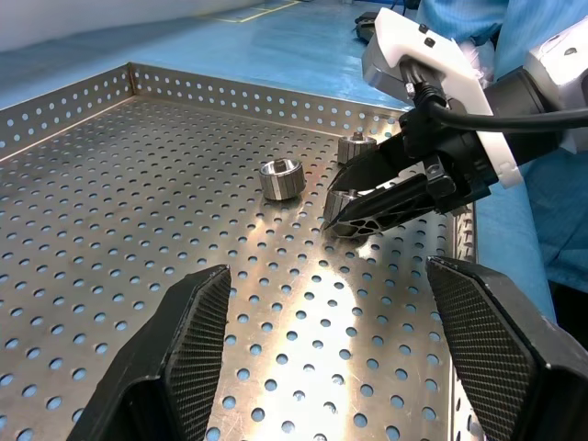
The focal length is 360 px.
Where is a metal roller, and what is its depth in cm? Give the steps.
Pixel: (280, 175)
Edge pixels: (261, 183), (303, 175)
Size in the image = sqrt((303 - 261)**2 + (183 - 175)**2) = 43 px
Actual size ~ 3.5 cm
Distance from the camera = focal length * actual size / size in the image = 360 * 3.5 / 43 = 29.3 cm
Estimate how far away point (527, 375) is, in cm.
6.2
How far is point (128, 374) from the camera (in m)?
0.061
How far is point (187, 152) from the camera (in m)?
0.350
